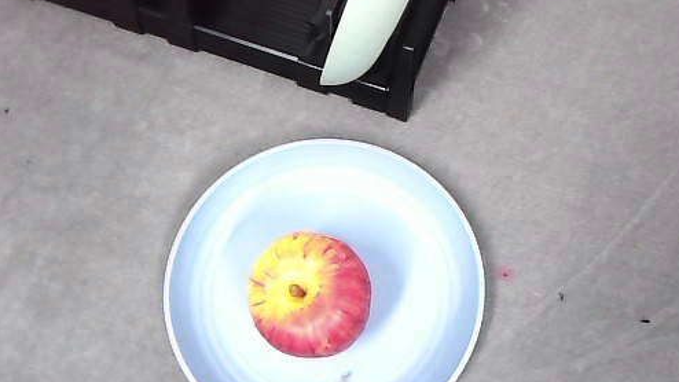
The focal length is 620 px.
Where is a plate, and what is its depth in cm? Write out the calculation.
Position in the image: (358, 193)
Edge pixels: (164, 298), (482, 275)
Span in pixels = √((482 − 164)² + (298 − 275)²) = 319 px
Actual span ≈ 19.8 cm
Distance = focal length × actual span / span in pixels = 620 × 19.8 / 319 = 38.5 cm
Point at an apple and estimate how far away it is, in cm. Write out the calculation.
Position in the image: (308, 279)
Edge pixels: (309, 232), (309, 356)
Span in pixels = 356 − 232 = 124 px
Actual span ≈ 7.0 cm
Distance = focal length × actual span / span in pixels = 620 × 7.0 / 124 = 35.0 cm
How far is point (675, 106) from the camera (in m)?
0.432
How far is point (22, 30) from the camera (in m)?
0.474
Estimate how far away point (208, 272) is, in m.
0.407
